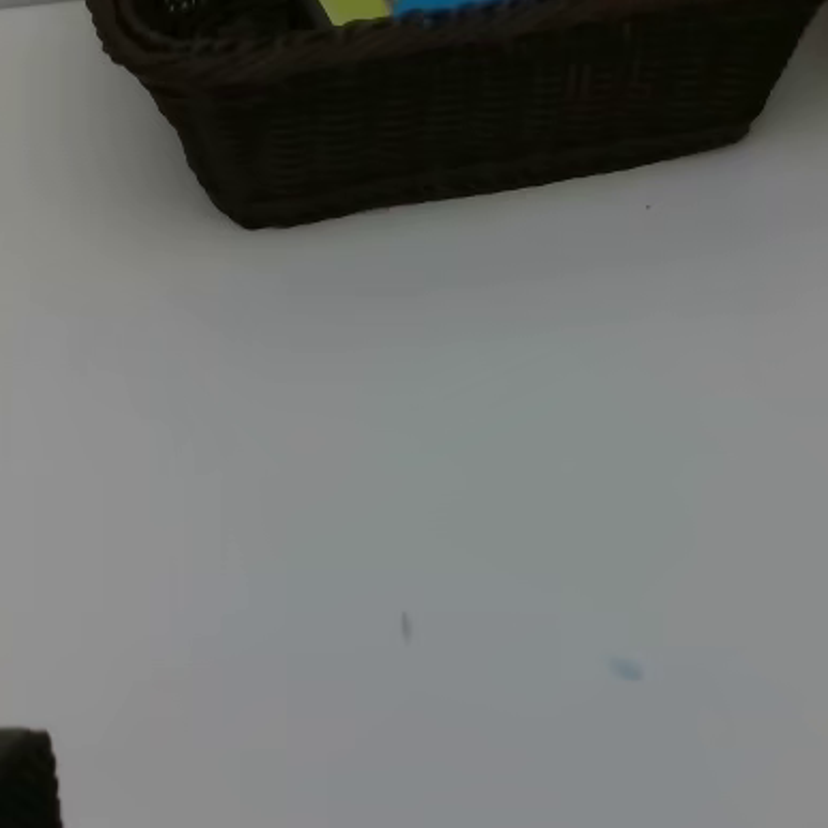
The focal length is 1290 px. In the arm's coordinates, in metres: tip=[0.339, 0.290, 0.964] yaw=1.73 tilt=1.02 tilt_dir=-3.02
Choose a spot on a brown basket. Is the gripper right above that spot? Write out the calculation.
Brown basket: at (602, 75)
Where the gripper would land: below the image
Gap right in the image ≈ 0.075 m
Gap up in the image ≈ 0.352 m
Image right, in the arm's axes = (cos(yaw), sin(yaw)) = (cos(1.73), sin(1.73)) = (-0.159, 0.987)
Image up, in the arm's axes = (-sin(yaw), cos(yaw)) = (-0.987, -0.159)
Move = gap right × image right + gap up × image up = 0.075 × (-0.159, 0.987) + 0.352 × (-0.987, -0.159) = (-0.359, 0.018) m
Target = tip + move = (0.339, 0.290) + (-0.359, 0.018) = (-0.020, 0.308) m
Distance to move = √((-0.359)² + 0.018²) = 0.359 m
Lined up (within 0.02 m)? 0.359 ≥ 0.02, so no
